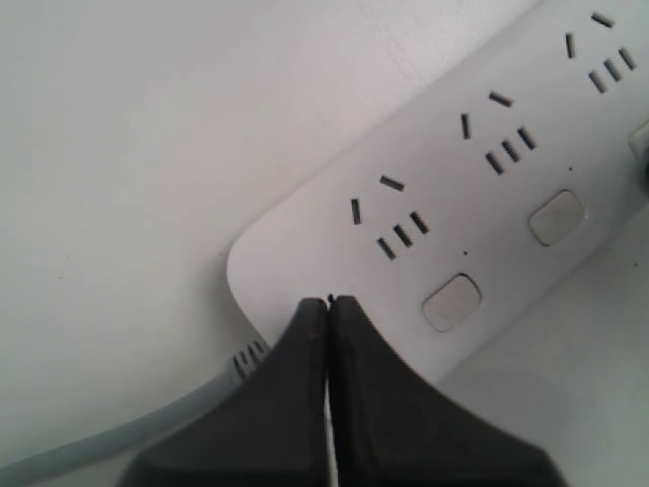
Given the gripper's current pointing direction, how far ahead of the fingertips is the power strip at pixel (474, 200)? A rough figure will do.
4 cm.
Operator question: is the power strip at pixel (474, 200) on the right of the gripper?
Yep.
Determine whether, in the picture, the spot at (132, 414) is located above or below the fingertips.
Below.
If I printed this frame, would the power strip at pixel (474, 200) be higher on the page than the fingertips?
Yep.
